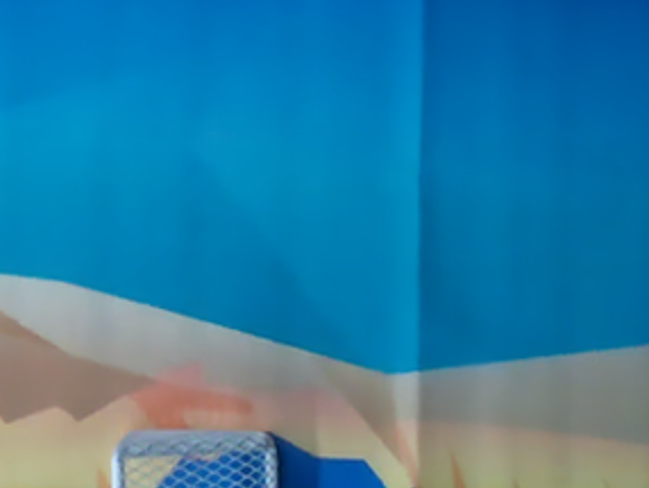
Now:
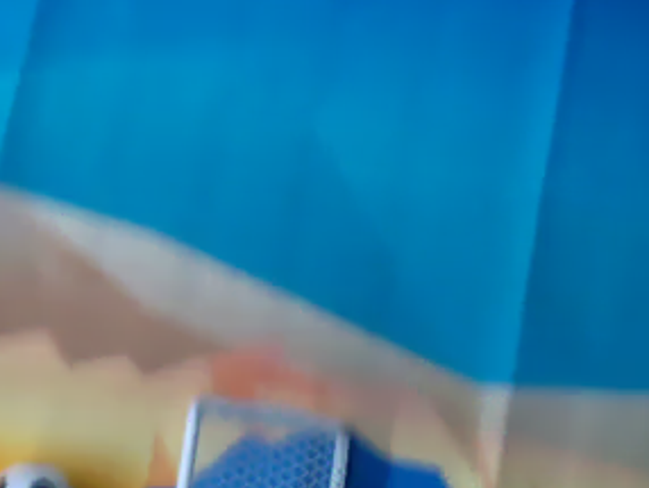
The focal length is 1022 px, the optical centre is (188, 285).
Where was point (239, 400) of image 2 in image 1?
[167, 430]
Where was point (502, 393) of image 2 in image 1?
[412, 377]
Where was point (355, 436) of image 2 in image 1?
[281, 445]
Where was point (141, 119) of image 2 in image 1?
[35, 178]
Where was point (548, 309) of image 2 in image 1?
[444, 294]
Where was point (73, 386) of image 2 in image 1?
[13, 441]
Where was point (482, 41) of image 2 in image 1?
[344, 48]
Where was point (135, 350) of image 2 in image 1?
[64, 398]
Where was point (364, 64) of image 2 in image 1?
[236, 89]
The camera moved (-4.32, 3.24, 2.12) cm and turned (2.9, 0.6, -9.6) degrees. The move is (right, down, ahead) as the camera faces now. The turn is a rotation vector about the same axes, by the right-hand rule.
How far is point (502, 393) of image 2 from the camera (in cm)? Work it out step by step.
Match in image 1: (412, 377)
Lens distortion: small
Corrected for the turn = (412, 377) rotated by (-2.9, -0.6, 9.6) degrees = (379, 464)
Parallax in x = 379 − 502 = -123 px
Pixels from centre = 379 − 188 = 191 px
Depth = (focal length × move right − pixels from centre × move ahead) ÷ parallax = (1022 × (-4.32) − 191 × 2.12) ÷ (-123) = (-4415.04 − 404.92) ÷ (-123) = -4819.96 ÷ (-123) = 39.2 cm
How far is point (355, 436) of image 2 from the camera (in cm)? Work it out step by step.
Match in image 1: (281, 445)
Lens distortion: small
Corrected for the turn = (281, 445) rotated by (-2.9, -0.6, 9.6) degrees = (239, 511)
Parallax in x = 239 − 355 = -116 px
Pixels from centre = 239 − 188 = 51 px
Depth = (focal length × move right − pixels from centre × move ahead) ÷ parallax = (1022 × (-4.32) − 51 × 2.12) ÷ (-116) = (-4415.04 − 108.12) ÷ (-116) = -4523.16 ÷ (-116) = 39.0 cm
